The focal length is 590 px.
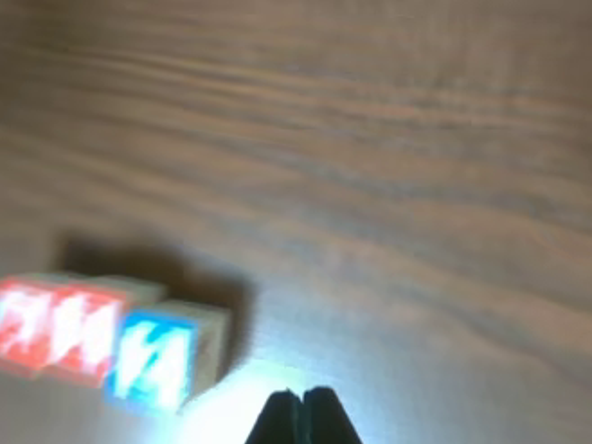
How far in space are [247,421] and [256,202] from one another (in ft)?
0.285

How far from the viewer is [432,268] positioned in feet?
0.685

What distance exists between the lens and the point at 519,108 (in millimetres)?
200

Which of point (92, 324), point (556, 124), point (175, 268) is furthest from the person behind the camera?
point (175, 268)

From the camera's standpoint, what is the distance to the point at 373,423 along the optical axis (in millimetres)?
215

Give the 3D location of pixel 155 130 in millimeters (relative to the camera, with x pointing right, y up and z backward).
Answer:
(-59, 39, -245)

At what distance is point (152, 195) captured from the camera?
24.5 centimetres

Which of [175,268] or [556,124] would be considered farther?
[175,268]

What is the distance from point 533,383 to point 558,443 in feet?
0.069

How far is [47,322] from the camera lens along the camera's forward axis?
225mm

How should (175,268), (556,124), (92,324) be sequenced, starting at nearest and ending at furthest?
(556,124)
(92,324)
(175,268)

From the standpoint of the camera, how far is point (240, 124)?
233 mm

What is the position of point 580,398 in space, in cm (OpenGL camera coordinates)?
(9.4, -5.9, -19.3)

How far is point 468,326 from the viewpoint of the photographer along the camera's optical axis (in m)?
0.205

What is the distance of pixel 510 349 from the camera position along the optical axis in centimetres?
20.0

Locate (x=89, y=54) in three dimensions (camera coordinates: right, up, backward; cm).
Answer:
(-9.1, 7.4, -25.6)

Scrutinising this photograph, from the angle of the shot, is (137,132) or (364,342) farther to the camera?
(137,132)

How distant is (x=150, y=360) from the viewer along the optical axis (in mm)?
209

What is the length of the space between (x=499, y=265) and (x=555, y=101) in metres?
0.058

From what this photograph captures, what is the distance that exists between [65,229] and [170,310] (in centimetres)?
7.2

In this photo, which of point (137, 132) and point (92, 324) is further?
point (137, 132)

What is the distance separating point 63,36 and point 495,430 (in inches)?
9.45
